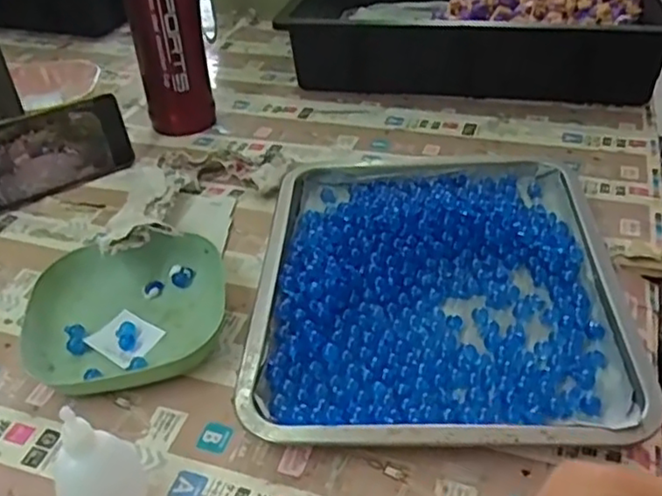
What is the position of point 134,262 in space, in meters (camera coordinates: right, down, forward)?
(-0.159, 0.012, 0.544)

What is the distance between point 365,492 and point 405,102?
0.498 m

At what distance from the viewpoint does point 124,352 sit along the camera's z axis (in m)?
0.490

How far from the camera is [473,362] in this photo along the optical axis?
45.0 centimetres

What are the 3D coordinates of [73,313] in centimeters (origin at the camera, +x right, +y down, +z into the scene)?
(-19.7, 5.1, 51.4)

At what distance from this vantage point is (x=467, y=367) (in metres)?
0.447

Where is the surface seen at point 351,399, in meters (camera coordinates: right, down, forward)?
(0.013, 0.098, 0.431)

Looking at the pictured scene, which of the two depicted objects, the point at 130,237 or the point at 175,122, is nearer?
the point at 130,237

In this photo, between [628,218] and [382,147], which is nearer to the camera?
[628,218]

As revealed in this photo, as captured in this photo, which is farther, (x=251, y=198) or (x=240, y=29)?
(x=240, y=29)

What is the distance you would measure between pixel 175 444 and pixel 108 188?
1.064ft

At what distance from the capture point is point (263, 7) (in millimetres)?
1127

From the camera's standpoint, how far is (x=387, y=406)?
16.72 inches

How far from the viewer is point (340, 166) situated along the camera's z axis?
63.1cm

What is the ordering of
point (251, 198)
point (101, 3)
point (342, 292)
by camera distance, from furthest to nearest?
point (101, 3) → point (251, 198) → point (342, 292)

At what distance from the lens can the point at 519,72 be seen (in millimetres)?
752

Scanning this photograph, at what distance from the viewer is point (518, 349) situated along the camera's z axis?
457 mm

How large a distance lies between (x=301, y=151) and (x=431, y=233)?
21.7 cm

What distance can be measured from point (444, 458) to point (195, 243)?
262mm

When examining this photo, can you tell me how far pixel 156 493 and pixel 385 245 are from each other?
0.247m

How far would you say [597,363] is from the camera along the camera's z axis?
1.447 feet

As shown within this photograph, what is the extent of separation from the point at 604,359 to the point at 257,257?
11.06 inches

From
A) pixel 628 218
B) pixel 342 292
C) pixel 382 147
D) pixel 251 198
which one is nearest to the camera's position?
pixel 342 292
